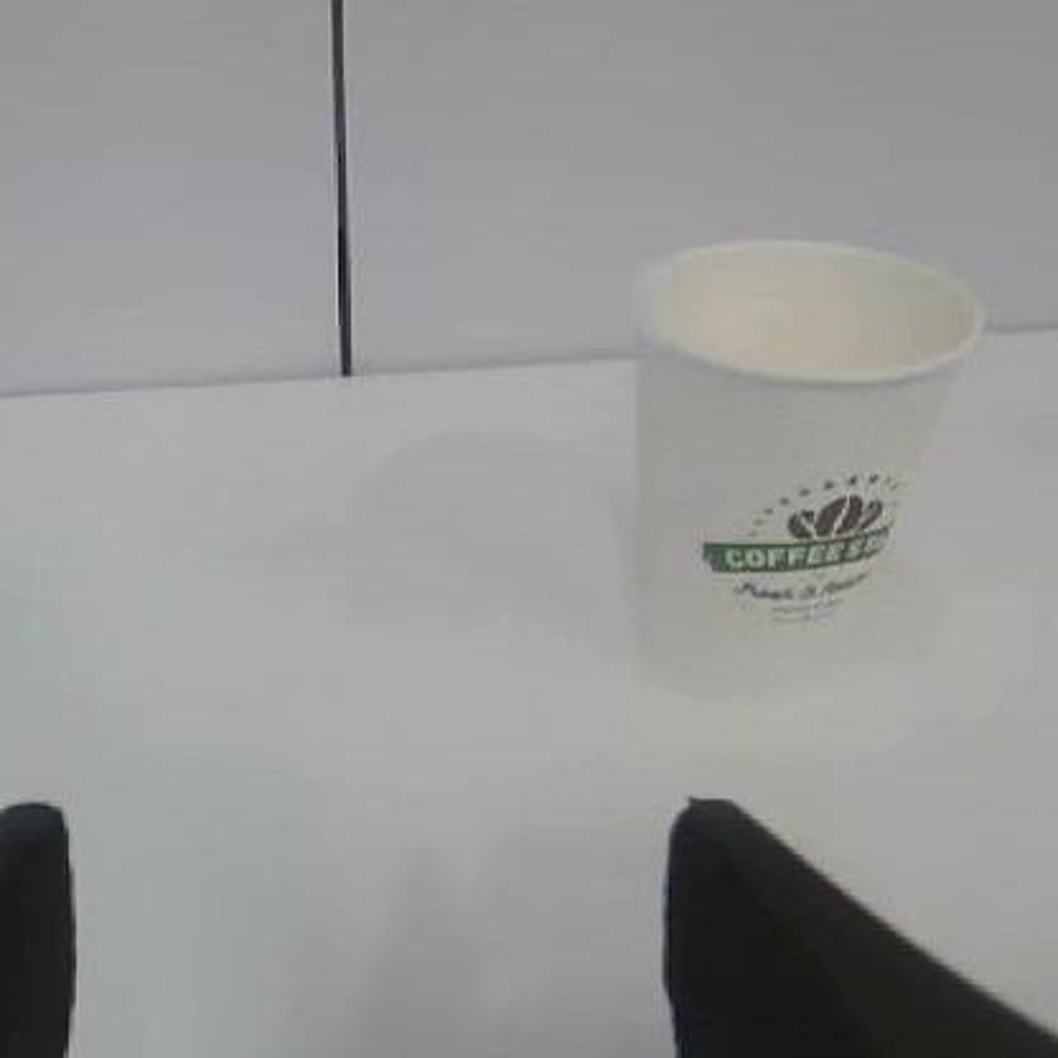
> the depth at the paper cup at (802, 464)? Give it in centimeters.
30.9
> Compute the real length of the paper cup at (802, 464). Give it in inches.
4.2
